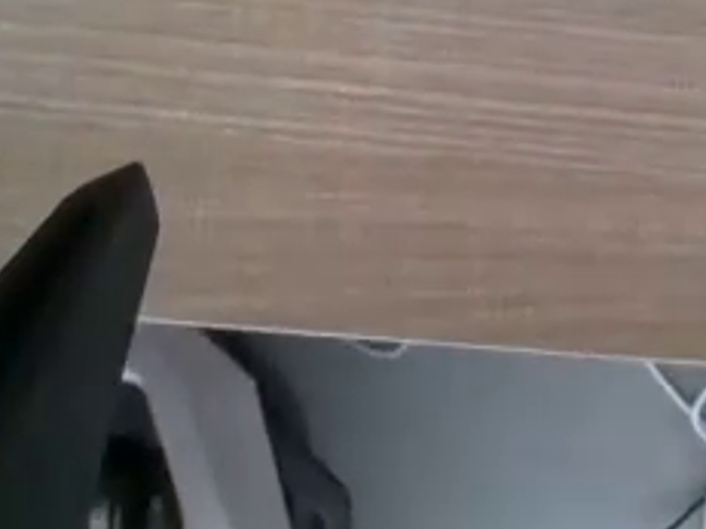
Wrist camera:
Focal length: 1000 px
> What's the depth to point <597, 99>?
28.6 cm
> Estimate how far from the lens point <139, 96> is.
28.6 cm
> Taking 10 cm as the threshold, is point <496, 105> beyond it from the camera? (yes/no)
yes
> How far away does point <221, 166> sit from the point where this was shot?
28.7 cm
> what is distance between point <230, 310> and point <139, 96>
6.5 cm
